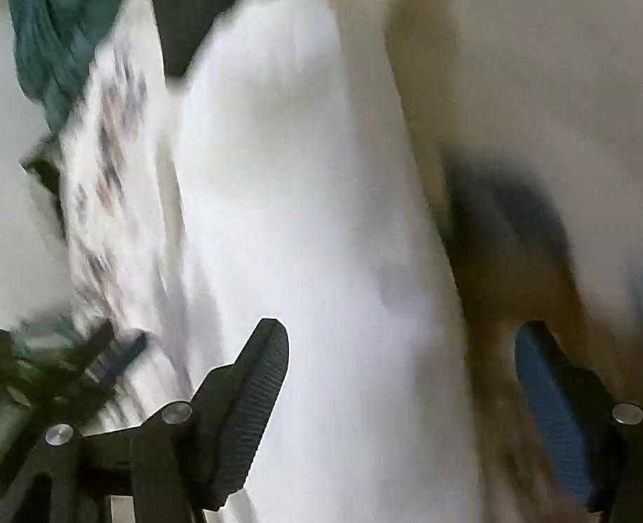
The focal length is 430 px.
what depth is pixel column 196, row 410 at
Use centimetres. 8.3 cm, roughly.
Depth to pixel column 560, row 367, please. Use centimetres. Around 8.4 cm.
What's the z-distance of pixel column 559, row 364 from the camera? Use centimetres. The camera is 8.5 cm from pixel column 559, row 364.
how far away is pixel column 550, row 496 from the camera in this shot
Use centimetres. That's 12.3 cm.
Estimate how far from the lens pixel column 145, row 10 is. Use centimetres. I'd say 39.8 cm.
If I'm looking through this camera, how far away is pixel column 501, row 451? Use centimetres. It's 13.8 cm away.
